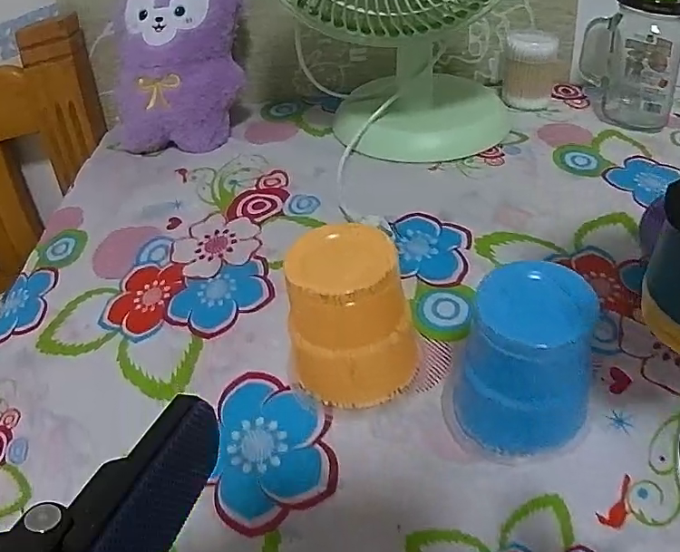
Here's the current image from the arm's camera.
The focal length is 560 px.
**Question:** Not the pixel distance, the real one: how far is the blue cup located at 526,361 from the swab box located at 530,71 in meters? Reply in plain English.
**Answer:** About 0.409 m apart.

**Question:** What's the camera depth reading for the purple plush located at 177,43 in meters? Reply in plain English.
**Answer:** Around 0.471 m.

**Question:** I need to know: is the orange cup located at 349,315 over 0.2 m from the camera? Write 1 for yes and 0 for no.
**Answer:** 1

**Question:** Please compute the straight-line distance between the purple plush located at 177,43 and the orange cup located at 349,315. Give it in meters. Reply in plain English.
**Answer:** Approximately 0.359 m.

